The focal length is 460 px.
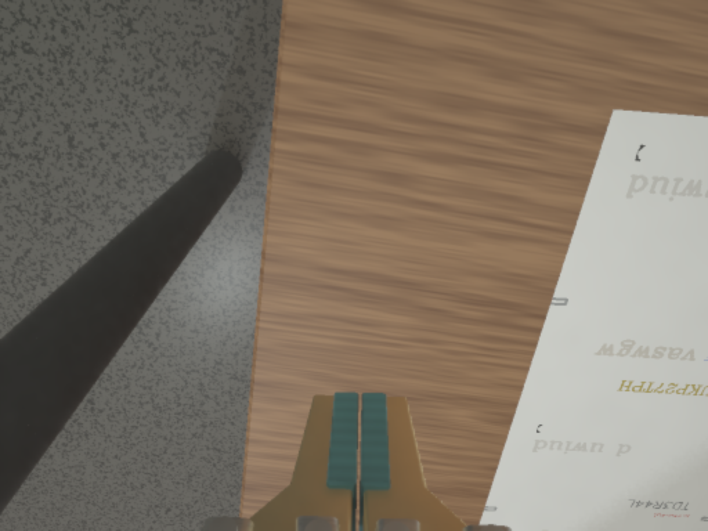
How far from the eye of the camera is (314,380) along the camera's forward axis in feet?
0.737

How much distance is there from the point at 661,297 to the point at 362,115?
0.153m

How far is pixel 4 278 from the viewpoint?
1143mm

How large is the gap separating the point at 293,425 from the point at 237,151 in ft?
2.802

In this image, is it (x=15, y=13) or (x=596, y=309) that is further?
(x=15, y=13)

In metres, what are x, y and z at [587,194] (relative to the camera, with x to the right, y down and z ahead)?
(0.091, -0.028, 0.180)

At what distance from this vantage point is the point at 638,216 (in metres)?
0.184

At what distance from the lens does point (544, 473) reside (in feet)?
0.839

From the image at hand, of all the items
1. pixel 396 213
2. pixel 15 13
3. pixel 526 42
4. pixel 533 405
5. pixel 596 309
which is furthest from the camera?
pixel 15 13

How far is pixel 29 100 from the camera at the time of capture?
94.5 cm

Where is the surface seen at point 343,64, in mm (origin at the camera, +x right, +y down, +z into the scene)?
(-4, -69, 158)

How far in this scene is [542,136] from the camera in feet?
0.556

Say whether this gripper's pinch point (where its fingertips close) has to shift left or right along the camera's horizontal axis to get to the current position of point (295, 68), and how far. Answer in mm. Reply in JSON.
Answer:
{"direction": "left", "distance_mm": 22}

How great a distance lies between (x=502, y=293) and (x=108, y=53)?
3.249 feet

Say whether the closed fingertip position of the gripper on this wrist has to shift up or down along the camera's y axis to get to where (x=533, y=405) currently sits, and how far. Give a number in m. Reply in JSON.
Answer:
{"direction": "down", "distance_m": 0.036}

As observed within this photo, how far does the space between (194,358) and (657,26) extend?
4.194ft

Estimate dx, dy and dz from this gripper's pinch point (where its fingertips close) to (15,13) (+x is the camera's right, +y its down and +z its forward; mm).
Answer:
(-644, -515, 767)

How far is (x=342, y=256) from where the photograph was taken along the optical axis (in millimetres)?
193

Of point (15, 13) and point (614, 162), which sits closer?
point (614, 162)

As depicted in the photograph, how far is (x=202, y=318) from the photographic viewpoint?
1.199m

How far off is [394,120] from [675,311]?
0.503 feet

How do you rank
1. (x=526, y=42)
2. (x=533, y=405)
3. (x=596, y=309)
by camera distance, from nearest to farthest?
(x=526, y=42) < (x=596, y=309) < (x=533, y=405)

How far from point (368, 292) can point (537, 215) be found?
7.6 centimetres

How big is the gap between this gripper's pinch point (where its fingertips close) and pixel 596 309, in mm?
147

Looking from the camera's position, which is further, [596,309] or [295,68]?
[596,309]

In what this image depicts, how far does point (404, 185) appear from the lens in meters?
0.178

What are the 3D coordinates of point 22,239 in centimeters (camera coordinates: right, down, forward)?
(-78.9, -6.1, 109.4)
